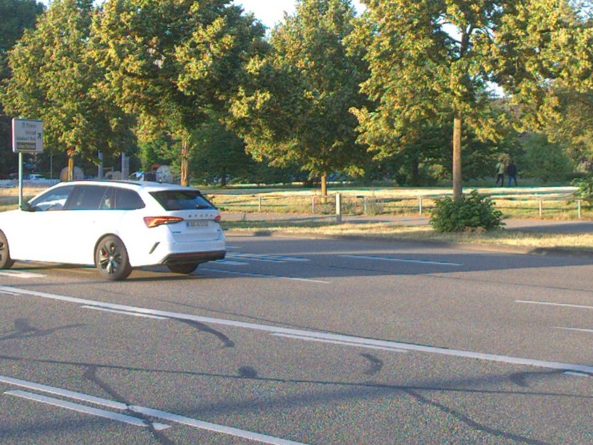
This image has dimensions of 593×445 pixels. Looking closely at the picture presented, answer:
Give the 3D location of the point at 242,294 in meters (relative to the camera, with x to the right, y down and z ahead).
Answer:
(-0.72, 0.91, 13.37)

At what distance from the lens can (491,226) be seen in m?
27.2

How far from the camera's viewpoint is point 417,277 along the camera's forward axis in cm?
1644

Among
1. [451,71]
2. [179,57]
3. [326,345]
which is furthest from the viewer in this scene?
[179,57]

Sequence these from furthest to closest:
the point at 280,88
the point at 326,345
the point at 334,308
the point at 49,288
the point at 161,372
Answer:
the point at 280,88 → the point at 49,288 → the point at 334,308 → the point at 326,345 → the point at 161,372

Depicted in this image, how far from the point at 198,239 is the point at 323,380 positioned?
694 cm

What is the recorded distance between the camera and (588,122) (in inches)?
1360

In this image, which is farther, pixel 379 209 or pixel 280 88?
pixel 379 209

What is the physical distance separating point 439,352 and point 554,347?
1283 mm

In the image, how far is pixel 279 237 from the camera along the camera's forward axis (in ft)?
87.9

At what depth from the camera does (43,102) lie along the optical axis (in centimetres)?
4620

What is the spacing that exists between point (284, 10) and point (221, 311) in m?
29.8

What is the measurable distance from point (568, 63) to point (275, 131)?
10.7 meters

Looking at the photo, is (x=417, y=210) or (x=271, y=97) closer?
(x=271, y=97)

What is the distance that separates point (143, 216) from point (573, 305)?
614cm

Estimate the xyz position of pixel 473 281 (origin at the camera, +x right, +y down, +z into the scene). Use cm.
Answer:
(272, 87, 1576)

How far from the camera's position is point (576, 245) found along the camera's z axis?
74.6 feet

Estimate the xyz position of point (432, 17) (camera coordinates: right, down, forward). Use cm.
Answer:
(349, -502, 2591)

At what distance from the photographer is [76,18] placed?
1711 inches

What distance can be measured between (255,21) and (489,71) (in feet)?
33.0

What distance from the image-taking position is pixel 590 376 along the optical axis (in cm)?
825

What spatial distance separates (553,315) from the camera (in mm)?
11827
